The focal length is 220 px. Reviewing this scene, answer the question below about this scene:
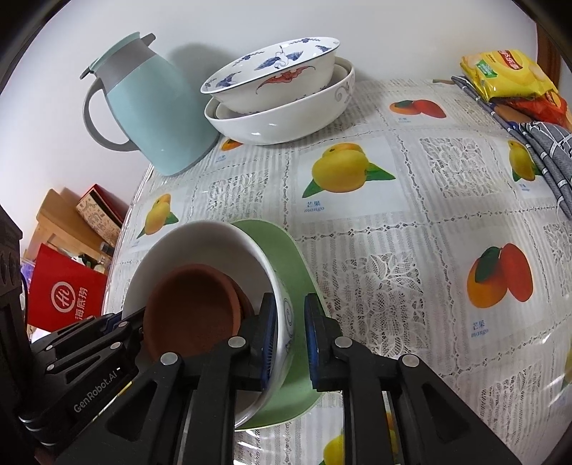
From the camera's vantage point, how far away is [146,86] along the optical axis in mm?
183

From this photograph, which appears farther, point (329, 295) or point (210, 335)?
point (329, 295)

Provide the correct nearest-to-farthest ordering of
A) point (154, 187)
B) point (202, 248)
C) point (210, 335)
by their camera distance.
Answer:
point (210, 335) < point (202, 248) < point (154, 187)

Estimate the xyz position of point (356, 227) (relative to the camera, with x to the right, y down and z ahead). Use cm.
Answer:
(5.4, -1.3, 17.3)

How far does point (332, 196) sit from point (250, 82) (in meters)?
0.133

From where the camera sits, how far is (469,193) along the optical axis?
0.500ft

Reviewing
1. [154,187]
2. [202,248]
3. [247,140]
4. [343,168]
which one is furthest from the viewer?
[154,187]

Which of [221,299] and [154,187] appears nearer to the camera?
[221,299]

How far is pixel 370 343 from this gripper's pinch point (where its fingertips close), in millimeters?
63

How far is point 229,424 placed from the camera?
43 millimetres

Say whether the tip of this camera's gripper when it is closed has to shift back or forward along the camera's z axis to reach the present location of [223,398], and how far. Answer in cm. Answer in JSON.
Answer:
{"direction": "back", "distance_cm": 7.9}

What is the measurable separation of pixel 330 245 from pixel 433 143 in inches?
6.52

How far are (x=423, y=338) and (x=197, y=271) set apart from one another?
0.506ft

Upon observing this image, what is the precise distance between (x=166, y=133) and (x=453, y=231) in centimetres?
35.4

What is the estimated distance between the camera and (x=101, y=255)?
45.8 cm

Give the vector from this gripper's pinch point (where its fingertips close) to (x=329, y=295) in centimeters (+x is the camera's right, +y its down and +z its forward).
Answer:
(2.8, 0.1, 2.8)

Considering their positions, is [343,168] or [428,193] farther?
[343,168]

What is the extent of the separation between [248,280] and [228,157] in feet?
0.683

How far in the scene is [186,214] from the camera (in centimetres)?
24.5

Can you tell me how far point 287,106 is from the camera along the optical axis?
0.171 meters

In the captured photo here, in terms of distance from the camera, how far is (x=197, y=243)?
0.136 m

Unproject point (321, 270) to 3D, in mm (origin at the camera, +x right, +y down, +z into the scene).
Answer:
(24, 21, 167)

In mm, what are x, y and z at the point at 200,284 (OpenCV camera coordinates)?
(-54, 24, 123)

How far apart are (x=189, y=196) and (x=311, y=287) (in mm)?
216

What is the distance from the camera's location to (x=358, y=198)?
18.3cm

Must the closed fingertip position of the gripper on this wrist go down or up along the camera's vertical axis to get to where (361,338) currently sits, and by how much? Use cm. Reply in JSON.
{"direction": "down", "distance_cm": 2.8}

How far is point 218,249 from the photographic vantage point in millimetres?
134
